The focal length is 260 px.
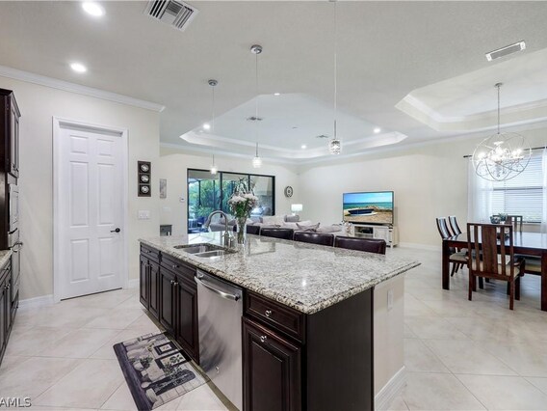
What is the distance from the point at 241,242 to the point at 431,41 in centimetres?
273

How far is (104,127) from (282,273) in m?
3.54

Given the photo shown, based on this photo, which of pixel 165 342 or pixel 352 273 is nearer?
pixel 352 273

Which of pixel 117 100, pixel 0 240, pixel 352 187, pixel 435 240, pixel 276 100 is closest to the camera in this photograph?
pixel 0 240

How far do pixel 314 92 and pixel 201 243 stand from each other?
8.31ft

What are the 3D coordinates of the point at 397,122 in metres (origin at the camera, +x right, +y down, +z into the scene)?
(2.40, -1.62, 5.15)

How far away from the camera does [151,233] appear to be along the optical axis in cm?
419

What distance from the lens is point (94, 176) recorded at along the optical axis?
3659 millimetres

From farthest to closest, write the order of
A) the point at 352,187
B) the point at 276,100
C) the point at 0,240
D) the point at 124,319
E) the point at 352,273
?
1. the point at 352,187
2. the point at 276,100
3. the point at 124,319
4. the point at 0,240
5. the point at 352,273

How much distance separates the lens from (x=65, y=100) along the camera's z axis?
3.43 metres

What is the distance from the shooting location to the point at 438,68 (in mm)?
3079

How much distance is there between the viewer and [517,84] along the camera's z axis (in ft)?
13.9

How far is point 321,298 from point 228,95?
3410mm

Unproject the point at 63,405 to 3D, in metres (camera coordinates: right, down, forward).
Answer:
(-1.37, 1.30, 1.70)

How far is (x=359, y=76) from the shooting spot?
129 inches

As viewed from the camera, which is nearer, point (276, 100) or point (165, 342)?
point (165, 342)

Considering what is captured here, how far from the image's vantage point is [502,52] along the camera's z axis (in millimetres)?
2762

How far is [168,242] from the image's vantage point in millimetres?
2847

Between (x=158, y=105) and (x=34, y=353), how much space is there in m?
3.44

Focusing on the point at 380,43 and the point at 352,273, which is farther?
the point at 380,43

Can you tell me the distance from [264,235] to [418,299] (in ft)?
7.26

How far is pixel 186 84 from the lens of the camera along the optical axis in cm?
346

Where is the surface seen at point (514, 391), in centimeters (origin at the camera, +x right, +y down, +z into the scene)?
(166, 128, 184)
